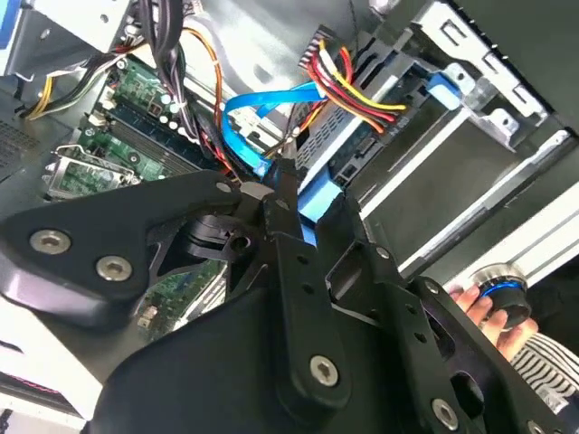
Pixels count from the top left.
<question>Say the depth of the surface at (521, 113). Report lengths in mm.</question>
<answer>About 168 millimetres from the camera.</answer>
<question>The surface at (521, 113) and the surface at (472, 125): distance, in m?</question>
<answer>approx 0.093 metres</answer>
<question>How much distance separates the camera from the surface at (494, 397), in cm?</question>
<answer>Close to 8.5 centimetres.</answer>
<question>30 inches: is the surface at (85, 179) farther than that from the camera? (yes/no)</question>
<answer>no</answer>
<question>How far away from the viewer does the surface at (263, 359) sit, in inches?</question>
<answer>2.6 inches, roughly.</answer>
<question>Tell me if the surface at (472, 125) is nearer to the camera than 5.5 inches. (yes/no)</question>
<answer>no</answer>
